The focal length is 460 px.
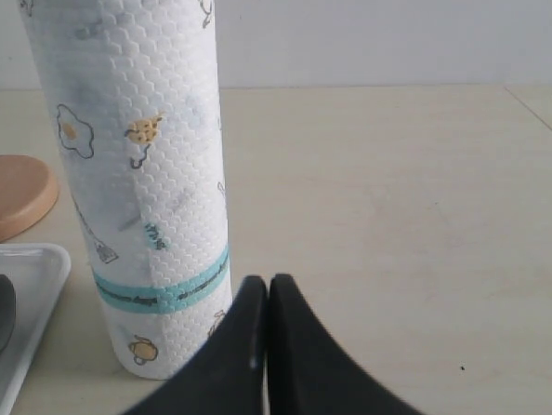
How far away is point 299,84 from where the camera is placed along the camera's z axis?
658 mm

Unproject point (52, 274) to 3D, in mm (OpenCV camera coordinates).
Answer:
(-175, 52, 362)

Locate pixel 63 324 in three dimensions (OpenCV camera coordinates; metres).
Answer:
(-0.150, 0.082, 0.329)

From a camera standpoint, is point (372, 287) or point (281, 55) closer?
point (372, 287)

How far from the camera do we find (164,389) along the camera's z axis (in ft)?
0.23

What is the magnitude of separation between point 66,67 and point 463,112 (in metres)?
0.53

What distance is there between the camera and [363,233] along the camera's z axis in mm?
405

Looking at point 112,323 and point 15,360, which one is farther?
point 15,360

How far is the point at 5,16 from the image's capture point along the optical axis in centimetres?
58.4

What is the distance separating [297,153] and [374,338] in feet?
0.82

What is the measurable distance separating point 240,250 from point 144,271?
0.15m

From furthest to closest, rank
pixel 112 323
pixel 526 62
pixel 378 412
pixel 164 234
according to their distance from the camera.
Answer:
1. pixel 526 62
2. pixel 112 323
3. pixel 164 234
4. pixel 378 412

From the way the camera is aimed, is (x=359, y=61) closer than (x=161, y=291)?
No

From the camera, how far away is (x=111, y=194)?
0.21 meters

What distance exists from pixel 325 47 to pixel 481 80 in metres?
0.23

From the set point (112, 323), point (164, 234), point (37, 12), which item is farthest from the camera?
point (112, 323)

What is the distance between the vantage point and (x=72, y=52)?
6.94 inches

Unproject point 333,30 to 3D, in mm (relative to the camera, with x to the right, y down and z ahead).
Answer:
(77, -239, 610)

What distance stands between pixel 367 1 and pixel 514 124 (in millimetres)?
241

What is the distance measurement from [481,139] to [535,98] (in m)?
0.16

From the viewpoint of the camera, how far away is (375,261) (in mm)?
378

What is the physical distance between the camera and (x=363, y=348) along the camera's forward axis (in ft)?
1.03

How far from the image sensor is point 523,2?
59.4cm
